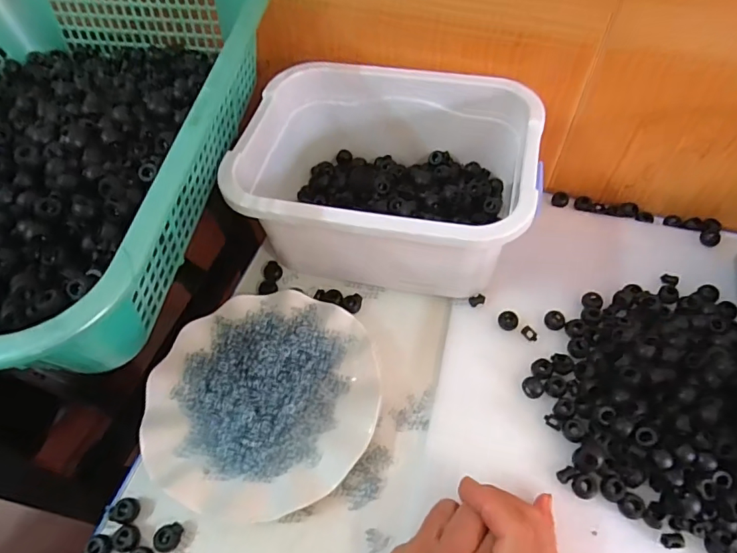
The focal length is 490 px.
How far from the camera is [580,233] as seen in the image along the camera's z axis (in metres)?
0.484

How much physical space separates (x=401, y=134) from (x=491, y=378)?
10.34 inches

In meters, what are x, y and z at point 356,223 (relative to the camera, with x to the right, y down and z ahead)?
(-0.009, -0.040, 0.368)

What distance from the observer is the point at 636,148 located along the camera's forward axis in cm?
45.7

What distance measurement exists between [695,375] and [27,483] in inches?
26.46

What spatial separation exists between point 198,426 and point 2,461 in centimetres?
29.3

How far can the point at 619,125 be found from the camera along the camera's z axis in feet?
1.458

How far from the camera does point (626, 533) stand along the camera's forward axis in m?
0.334

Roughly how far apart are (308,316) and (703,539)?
1.112ft

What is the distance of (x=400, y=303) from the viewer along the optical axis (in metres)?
0.464

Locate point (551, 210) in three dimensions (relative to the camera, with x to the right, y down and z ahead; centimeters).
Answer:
(19.8, -7.1, 51.5)

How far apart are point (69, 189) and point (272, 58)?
0.266 metres

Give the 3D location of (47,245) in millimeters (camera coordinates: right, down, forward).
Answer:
(-211, -21, 332)

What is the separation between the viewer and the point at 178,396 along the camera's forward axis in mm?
405

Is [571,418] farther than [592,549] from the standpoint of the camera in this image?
Yes

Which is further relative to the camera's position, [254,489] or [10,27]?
[10,27]

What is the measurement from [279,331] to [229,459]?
0.348 feet

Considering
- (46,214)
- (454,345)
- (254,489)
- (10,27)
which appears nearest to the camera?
(46,214)

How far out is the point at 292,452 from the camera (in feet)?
1.246

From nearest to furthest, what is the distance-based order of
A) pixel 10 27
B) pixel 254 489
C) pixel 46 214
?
pixel 46 214
pixel 254 489
pixel 10 27

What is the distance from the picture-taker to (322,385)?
0.409 meters

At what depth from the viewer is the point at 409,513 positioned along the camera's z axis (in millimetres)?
362

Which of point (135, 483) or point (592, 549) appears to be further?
point (135, 483)
